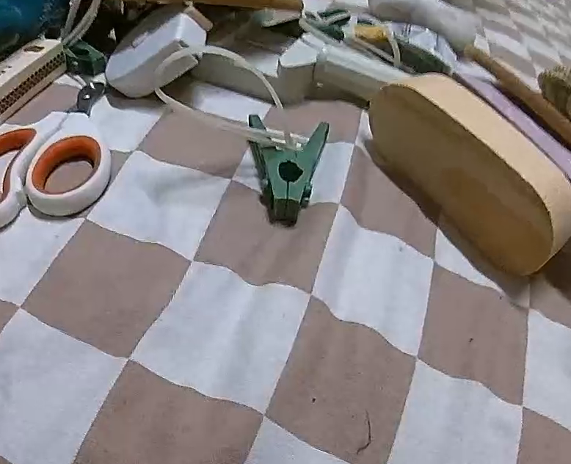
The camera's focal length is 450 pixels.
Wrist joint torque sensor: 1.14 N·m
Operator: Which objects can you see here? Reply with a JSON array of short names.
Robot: ["scissors", "green clip", "white cable tie", "tan oval object", "checked cloth"]
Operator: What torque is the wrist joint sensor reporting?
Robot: The wrist joint sensor reports 1.14 N·m.
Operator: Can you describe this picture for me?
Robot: An assortment of household items, including scissors, a green clip and a tan rounded object, lies along the far side of a checked cloth.
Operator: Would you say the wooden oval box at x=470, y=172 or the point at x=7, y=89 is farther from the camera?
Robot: the point at x=7, y=89
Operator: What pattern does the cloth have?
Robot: Brown and white checks
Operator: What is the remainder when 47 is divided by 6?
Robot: The remainder is 5.
